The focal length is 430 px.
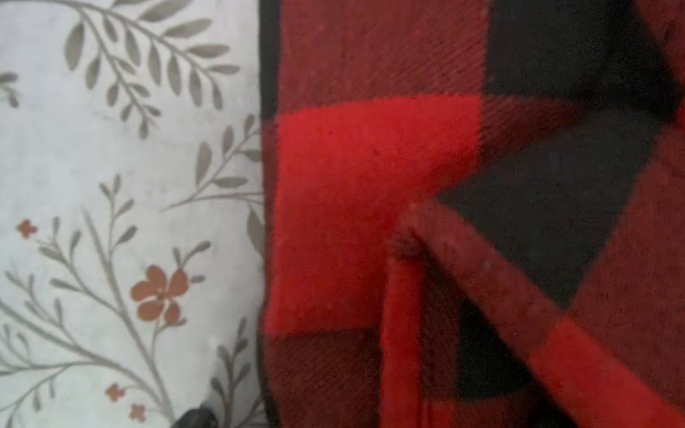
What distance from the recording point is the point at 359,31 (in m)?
0.083

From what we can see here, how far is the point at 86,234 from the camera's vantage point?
0.102 m

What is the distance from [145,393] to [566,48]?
4.51 inches

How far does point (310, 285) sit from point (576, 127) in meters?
0.058

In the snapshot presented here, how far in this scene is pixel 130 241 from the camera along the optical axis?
0.102 meters

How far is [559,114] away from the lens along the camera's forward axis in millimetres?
80

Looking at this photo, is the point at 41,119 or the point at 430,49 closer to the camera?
the point at 430,49

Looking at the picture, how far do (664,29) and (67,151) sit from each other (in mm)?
125

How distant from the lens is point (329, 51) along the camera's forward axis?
0.084 m

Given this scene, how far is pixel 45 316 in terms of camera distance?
4.07 inches

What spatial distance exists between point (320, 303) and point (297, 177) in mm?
24

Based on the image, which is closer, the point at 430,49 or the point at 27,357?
the point at 430,49

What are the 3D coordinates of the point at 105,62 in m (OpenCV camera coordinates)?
(-0.054, -0.033, 0.100)

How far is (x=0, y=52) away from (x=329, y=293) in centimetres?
9.1

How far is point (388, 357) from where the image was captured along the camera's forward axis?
7.8 centimetres

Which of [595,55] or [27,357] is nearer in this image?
[595,55]

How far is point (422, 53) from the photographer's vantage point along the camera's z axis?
8.0cm

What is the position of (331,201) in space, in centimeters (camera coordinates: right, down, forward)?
(-0.2, -0.2, 8.5)

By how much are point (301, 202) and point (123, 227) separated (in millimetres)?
45

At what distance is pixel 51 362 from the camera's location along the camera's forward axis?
0.341 ft

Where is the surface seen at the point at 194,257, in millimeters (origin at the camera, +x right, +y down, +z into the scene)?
(-34, 9, 102)
